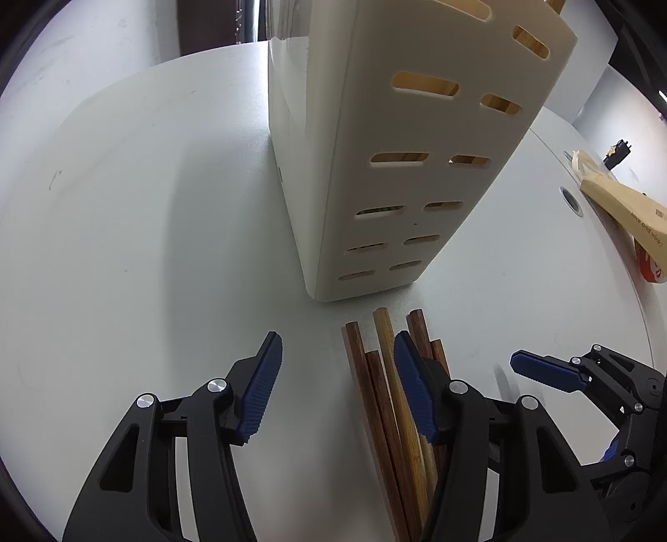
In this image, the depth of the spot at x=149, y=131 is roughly 222 millimetres.
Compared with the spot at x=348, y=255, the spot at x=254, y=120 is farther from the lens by 131 millimetres.
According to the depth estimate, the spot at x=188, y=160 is 203 millimetres from the camera.
